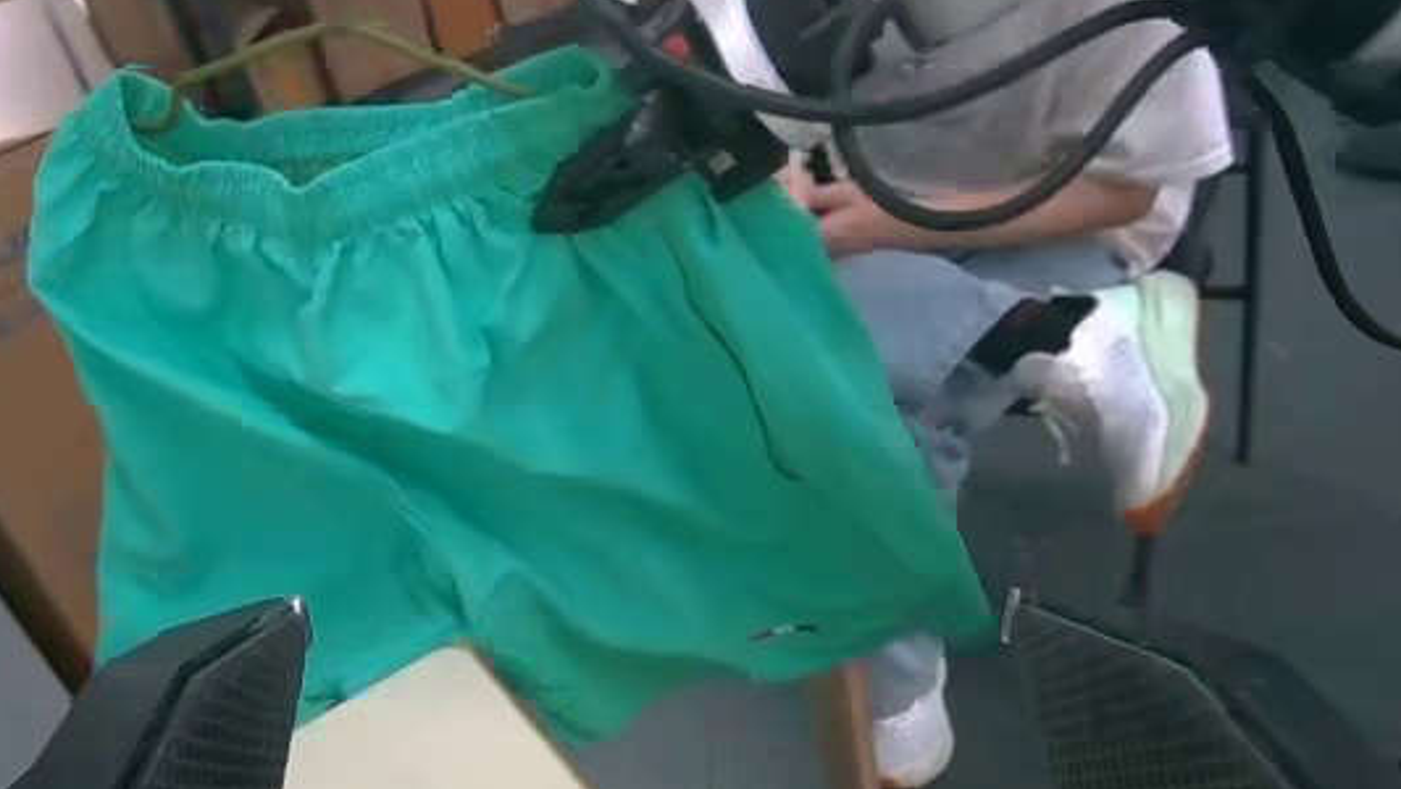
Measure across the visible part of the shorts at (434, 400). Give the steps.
True span: about 31.3 cm
Opposite edges: (97, 417), (882, 379)
Span in pixels = sqrt((882 - 97)^2 + (417 - 379)^2) = 786 px
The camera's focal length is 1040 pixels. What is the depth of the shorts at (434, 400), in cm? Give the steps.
Distance = focal length * true span / span in pixels = 1040 * 31.3 / 786 = 41.4 cm
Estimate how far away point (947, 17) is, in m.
0.311
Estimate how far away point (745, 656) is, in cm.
46.8
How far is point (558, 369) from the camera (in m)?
0.421
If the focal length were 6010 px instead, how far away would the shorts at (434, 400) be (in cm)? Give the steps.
Distance = focal length * true span / span in pixels = 6010 * 31.3 / 786 = 239.3 cm
